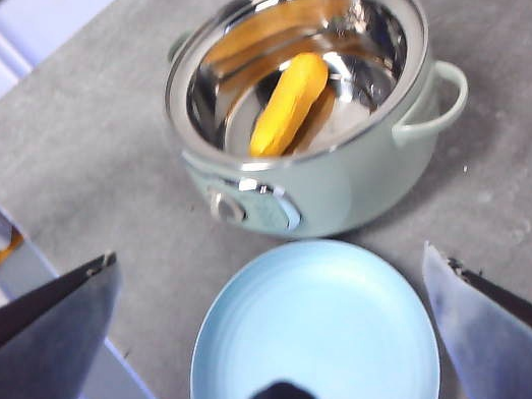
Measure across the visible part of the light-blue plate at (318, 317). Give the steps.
Real size ≈ 19.7 cm
Edges: (200, 330), (432, 330)
Size in the image = 432 - 200 = 232 px
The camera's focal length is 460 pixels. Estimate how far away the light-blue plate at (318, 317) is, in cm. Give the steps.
Distance from the camera = focal length * real size / size in the image = 460 * 19.7 / 232 = 39.1 cm
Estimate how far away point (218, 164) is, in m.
0.365
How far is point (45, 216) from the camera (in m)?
0.593
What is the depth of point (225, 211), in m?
0.396
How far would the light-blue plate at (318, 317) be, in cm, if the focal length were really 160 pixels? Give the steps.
Distance from the camera = focal length * real size / size in the image = 160 * 19.7 / 232 = 13.6 cm
